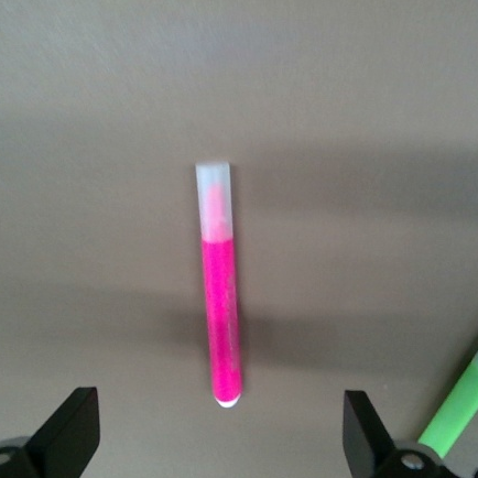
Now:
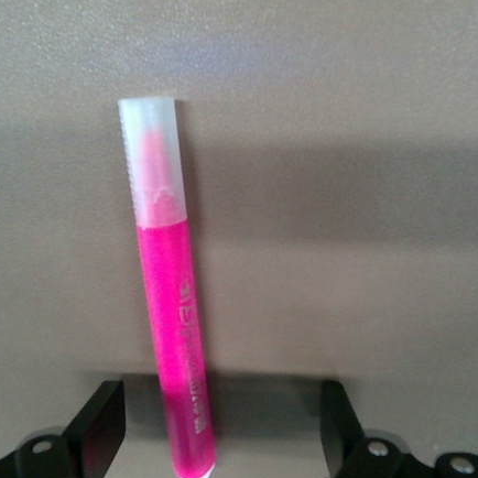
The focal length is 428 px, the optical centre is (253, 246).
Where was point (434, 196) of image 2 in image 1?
[385, 227]
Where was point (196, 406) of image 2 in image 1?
[232, 353]
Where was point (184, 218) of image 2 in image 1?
[231, 236]
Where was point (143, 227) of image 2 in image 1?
[207, 241]
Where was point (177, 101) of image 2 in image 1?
[231, 165]
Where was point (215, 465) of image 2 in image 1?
[242, 392]
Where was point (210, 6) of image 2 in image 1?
[254, 111]
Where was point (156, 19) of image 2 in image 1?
[220, 117]
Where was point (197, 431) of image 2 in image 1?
[232, 370]
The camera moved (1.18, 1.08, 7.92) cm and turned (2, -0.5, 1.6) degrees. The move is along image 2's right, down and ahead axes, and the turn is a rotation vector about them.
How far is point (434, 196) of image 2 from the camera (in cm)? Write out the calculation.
Same point in image 1: (385, 227)
Lens distortion: small
Without the rotation = (385, 227) rotated by (-2, 0.5, -1.6) degrees = (389, 238)
Parallax in x = 389 - 434 = -45 px
Pixels from centre = 389 - 253 = 136 px
Depth = (focal length * move right - pixels from centre * move ahead) / parallax = (428 * 1.18 - 136 * 7.92) / (-45) = (505.04 - 1077.12) / (-45) = -572.08 / (-45) = 12.7 cm
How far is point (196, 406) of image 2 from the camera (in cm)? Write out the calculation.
Same point in image 1: (232, 353)
Lens distortion: small
Without the rotation = (232, 353) rotated by (-2, 0.5, -1.6) degrees = (239, 369)
Parallax in x = 239 - 196 = 43 px
Pixels from centre = 239 - 253 = -14 px
Depth = (focal length * move right - pixels from centre * move ahead) / parallax = (428 * 1.18 - (-14) * 7.92) / 43 = (505.04 - (-110.88)) / 43 = 615.92 / 43 = 14.3 cm
